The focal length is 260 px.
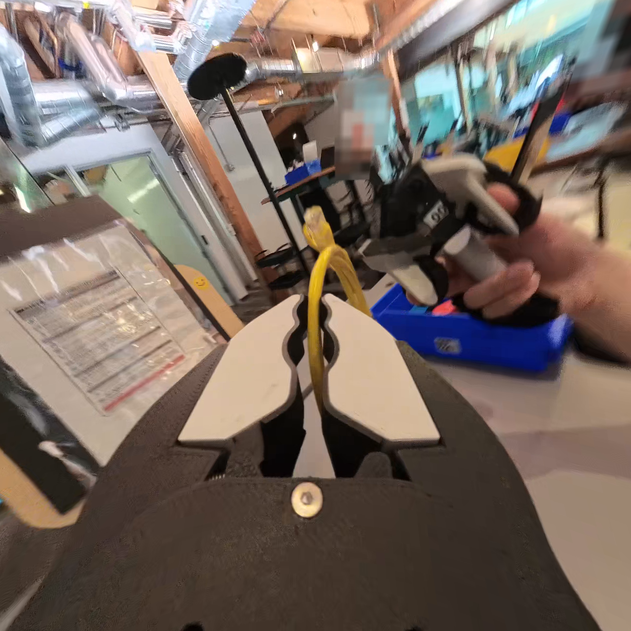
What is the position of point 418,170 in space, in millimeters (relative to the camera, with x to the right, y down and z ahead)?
(103, -145, 265)

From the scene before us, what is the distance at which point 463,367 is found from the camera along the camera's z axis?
46.0cm

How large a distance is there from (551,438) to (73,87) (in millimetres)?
3997

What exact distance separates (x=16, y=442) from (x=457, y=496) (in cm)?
46.3

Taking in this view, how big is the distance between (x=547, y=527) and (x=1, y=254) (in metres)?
0.692

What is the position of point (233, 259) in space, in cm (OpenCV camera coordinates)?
(-152.1, -104.9, 492.9)

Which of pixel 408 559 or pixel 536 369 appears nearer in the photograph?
pixel 408 559

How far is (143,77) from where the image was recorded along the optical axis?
2774 mm

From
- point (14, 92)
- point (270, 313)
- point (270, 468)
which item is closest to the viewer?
point (270, 313)

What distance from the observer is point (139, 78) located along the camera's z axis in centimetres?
272.9

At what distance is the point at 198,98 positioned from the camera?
1.757 metres

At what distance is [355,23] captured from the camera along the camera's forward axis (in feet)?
14.650

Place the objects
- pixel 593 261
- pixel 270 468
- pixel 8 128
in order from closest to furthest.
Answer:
1. pixel 593 261
2. pixel 270 468
3. pixel 8 128

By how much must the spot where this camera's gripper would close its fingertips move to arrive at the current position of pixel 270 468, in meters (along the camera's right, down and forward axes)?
(-0.065, 0.234, 0.246)

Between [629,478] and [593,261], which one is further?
[629,478]

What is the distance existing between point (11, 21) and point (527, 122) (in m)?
5.057

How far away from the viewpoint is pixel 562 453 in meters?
0.297

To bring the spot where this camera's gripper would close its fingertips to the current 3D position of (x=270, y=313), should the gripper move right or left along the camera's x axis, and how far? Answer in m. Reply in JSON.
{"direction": "left", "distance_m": 0.018}

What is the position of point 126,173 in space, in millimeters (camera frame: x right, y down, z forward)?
(-2772, -2075, 3874)

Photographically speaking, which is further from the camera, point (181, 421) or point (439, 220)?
point (439, 220)

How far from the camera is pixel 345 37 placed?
4.859m

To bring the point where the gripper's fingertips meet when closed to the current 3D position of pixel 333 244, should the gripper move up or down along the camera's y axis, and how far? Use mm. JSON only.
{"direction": "up", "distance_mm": 34}

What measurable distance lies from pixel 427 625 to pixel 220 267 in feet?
14.698

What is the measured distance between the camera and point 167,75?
245.8 cm

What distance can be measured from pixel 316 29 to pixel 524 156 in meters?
5.119

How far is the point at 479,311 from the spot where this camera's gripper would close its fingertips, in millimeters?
159

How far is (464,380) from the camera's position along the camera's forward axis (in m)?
0.434
